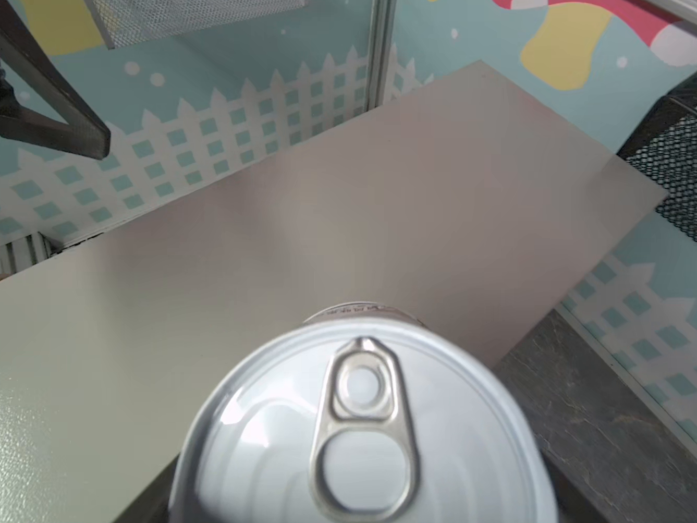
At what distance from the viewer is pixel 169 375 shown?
0.19 m

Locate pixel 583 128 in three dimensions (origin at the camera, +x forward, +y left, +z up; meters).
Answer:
(0.485, -0.335, 0.177)

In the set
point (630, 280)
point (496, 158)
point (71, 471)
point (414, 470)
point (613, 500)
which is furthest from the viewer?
point (630, 280)

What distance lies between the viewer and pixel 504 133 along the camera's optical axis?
0.30 metres

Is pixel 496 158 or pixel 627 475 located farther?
pixel 627 475

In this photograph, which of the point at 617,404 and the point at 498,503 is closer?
the point at 498,503

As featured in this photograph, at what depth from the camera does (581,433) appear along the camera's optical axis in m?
0.51

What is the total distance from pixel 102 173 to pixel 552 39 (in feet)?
2.46

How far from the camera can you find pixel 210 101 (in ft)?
2.12

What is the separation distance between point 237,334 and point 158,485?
5.10 inches

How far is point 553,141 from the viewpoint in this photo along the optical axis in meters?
0.30

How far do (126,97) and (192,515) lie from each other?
661 mm

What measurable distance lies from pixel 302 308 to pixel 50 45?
21.23 inches

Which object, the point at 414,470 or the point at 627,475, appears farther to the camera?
the point at 627,475

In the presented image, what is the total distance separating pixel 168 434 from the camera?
0.583ft

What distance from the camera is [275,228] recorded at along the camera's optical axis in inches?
9.51

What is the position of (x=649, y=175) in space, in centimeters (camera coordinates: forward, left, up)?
(28.7, -25.5, 6.8)

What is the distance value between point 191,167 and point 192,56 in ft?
0.69

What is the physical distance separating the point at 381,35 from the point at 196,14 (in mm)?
441

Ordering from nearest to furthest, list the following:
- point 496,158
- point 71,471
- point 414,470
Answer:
point 414,470
point 71,471
point 496,158

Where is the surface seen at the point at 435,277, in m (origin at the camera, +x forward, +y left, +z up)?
(0.229, -0.057, -0.009)

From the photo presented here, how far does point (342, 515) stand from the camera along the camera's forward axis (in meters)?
0.07

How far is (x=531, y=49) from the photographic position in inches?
19.74
